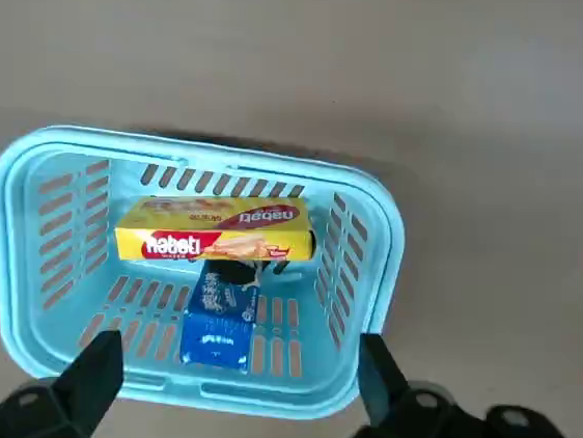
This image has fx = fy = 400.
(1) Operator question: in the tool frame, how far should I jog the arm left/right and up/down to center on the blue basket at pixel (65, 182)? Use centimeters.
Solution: 18.2 cm to the left / 4.7 cm up
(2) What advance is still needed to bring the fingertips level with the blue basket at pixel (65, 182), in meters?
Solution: around 0.225 m
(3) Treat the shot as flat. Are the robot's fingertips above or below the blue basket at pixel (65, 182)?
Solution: below
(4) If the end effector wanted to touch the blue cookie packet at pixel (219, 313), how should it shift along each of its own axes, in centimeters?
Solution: 3.3 cm to the left / 6.3 cm down / 18.0 cm forward
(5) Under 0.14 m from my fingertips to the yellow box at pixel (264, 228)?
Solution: no
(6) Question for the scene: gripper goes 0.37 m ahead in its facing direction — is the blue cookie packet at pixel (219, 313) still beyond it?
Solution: no
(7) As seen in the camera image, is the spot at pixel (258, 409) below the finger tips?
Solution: yes
